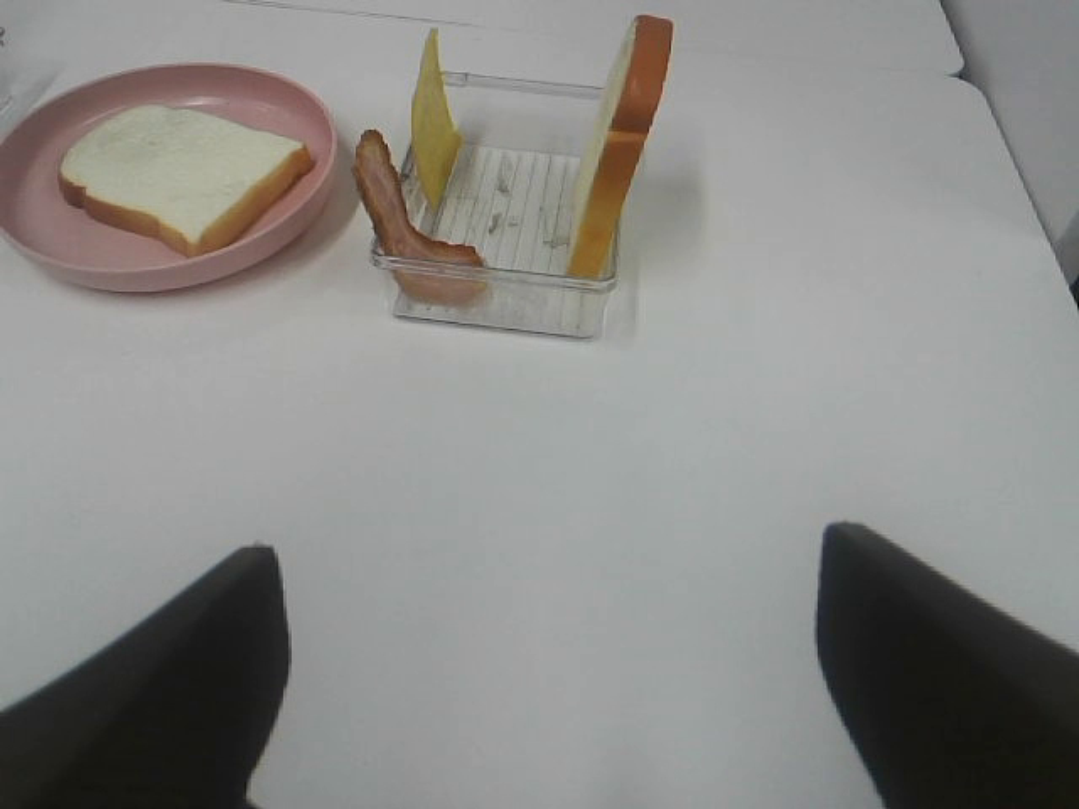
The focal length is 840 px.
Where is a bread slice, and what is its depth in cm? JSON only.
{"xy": [186, 177], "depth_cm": 51.2}
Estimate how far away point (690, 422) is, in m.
0.440
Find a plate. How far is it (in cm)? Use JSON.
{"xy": [85, 251], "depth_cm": 49.7}
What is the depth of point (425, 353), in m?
0.464
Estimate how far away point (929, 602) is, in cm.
9.4
